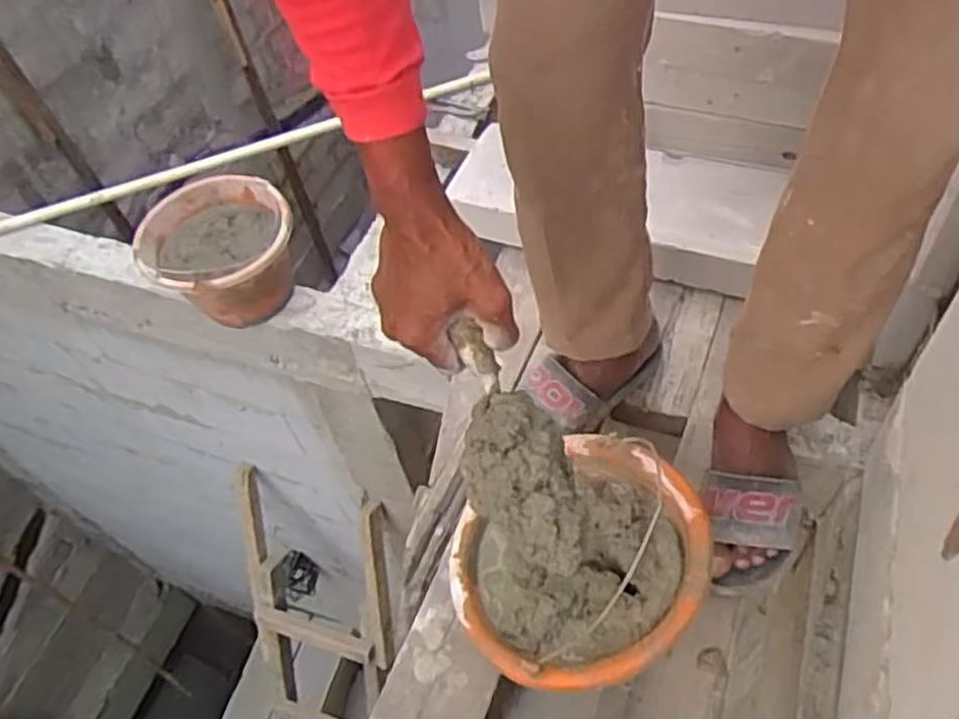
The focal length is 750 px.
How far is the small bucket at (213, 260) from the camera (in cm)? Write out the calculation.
Edge pixels: (132, 251), (291, 251)
True span ≈ 27.3 cm
Span in pixels = 291 - 132 = 159 px
Distance = focal length × true span / span in pixels = 750 × 27.3 / 159 = 128.8 cm
